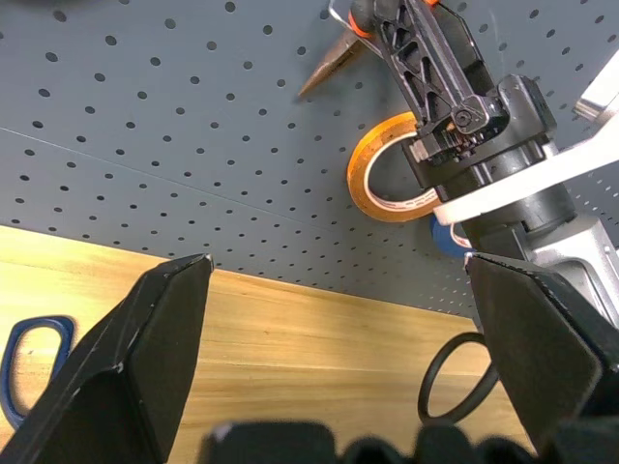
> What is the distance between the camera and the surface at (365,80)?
24.9 cm
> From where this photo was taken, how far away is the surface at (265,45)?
22.2 cm
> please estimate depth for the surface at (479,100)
13.9 cm
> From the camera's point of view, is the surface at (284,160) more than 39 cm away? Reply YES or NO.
NO
